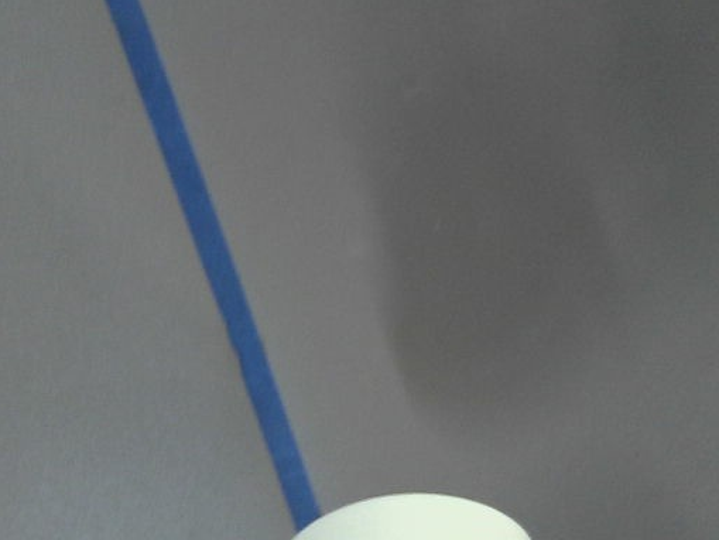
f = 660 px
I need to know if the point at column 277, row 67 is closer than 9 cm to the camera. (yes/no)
No
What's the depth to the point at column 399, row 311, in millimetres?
The camera is 239 mm from the point at column 399, row 311.
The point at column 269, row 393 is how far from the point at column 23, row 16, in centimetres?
15.7 cm or so.
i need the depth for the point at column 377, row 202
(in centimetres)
I'd estimate 23.5 cm.
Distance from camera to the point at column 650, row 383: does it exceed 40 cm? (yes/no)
No
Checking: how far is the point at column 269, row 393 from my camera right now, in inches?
9.4 in from the camera.
